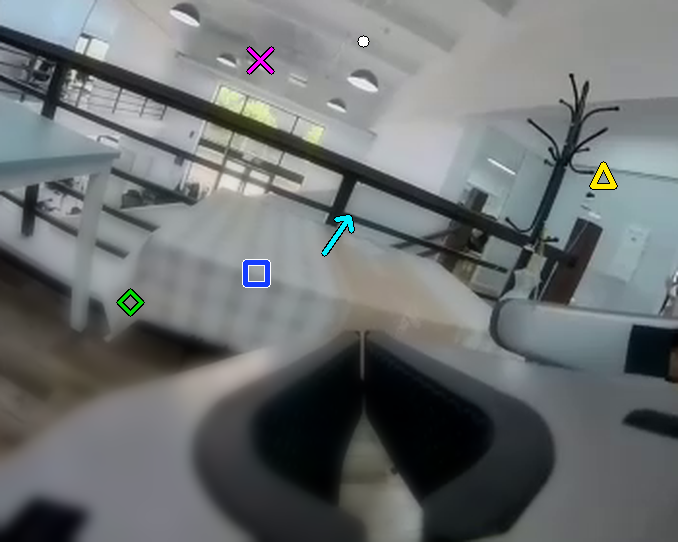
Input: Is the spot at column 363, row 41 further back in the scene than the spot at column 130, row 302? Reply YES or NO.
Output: YES
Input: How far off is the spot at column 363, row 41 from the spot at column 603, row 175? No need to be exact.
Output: 4.5 meters
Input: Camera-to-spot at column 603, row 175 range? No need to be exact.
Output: 2.9 meters
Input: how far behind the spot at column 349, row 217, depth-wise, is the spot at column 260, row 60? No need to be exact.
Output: 3.9 meters
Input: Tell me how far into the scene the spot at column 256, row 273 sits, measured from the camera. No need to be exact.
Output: 0.6 meters
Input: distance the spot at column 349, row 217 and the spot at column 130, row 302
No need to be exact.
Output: 0.9 meters
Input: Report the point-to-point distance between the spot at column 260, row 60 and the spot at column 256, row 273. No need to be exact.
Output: 6.5 meters
